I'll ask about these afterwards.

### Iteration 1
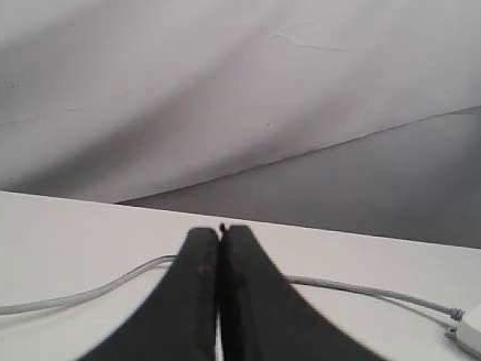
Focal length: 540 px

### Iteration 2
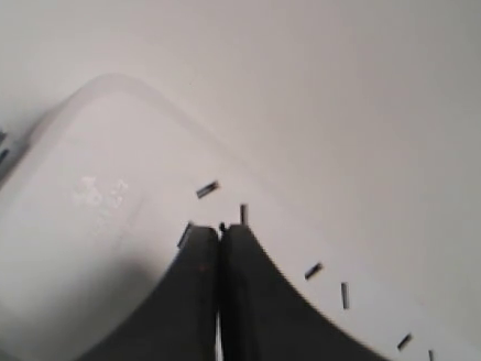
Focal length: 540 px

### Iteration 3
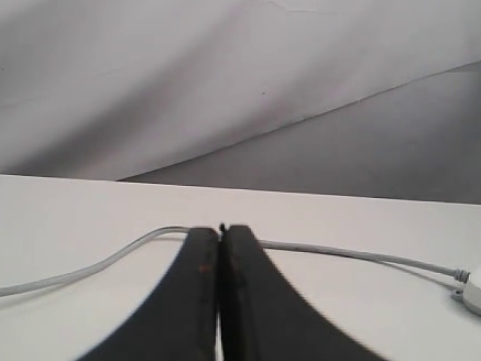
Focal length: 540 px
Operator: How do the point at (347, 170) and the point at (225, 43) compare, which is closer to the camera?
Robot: the point at (225, 43)
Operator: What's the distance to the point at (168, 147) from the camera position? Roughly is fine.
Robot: roughly 81 centimetres
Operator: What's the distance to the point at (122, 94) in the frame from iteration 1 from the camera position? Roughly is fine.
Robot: roughly 74 centimetres
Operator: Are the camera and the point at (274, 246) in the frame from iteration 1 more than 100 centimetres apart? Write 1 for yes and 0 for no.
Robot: 0
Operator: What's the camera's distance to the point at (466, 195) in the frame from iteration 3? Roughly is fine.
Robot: roughly 94 centimetres
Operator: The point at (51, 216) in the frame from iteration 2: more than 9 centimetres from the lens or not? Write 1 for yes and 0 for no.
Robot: 1
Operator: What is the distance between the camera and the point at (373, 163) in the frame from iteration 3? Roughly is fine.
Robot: roughly 90 centimetres
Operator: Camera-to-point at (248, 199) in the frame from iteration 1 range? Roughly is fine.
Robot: roughly 88 centimetres
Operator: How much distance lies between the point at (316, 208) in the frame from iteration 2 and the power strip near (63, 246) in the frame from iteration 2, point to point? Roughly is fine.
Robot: roughly 11 centimetres
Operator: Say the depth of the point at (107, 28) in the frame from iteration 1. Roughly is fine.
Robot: roughly 70 centimetres
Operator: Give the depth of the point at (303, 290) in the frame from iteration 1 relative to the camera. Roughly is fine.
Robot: roughly 56 centimetres
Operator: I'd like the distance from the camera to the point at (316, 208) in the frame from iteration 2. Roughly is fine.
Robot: roughly 20 centimetres
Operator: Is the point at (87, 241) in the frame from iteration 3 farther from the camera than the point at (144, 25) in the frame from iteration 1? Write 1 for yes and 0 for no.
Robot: 0
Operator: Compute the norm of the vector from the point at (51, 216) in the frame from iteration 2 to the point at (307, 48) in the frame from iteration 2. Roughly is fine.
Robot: roughly 14 centimetres
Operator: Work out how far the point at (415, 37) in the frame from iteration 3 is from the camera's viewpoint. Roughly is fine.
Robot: roughly 81 centimetres
